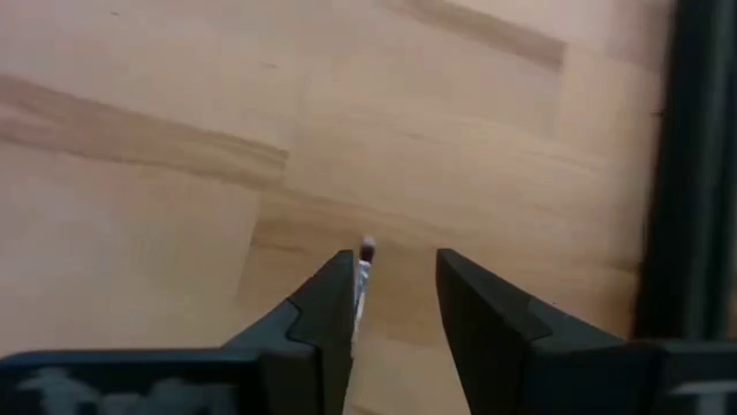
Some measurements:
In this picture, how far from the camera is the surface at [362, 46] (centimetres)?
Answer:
Somewhere near 14.0 cm.
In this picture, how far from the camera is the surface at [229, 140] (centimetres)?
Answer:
Somewhere near 12.9 cm.
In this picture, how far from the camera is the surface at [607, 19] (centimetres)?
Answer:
Somewhere near 15.8 cm.
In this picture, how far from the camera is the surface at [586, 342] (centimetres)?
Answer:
Somewhere near 5.7 cm.
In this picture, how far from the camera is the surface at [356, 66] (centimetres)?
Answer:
Somewhere near 13.9 cm.
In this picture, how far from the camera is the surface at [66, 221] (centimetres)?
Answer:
Somewhere near 11.9 cm.
